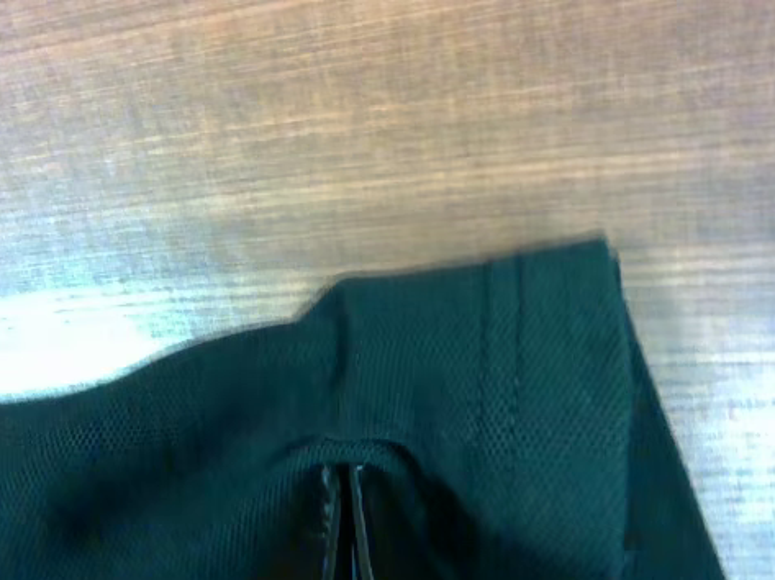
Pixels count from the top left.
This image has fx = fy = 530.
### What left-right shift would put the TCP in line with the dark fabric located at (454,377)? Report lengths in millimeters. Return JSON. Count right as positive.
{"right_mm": 18}

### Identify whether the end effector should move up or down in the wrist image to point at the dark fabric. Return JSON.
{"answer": "up"}

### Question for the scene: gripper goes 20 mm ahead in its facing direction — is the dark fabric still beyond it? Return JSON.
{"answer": false}

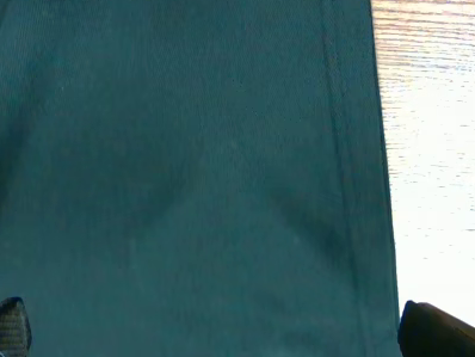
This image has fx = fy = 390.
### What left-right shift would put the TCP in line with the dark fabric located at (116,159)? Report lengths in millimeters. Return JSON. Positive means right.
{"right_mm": -53}

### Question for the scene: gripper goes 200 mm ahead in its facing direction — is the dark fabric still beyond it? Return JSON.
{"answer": false}

